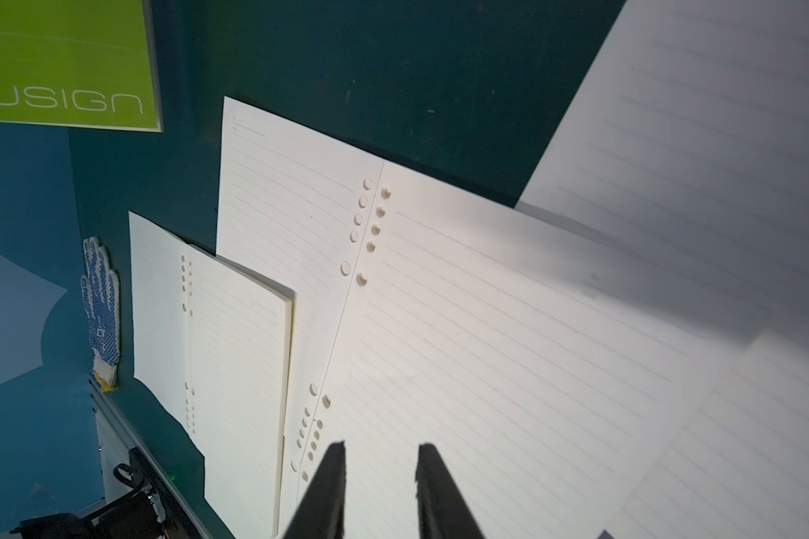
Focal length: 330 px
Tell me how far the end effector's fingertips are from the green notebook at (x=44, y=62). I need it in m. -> Something like 0.325 m.
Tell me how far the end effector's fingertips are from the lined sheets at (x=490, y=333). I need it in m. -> Something like 0.083 m.
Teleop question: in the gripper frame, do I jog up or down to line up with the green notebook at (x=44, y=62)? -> You'd move up.
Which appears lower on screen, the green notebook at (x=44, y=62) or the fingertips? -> The fingertips are lower in the photo.
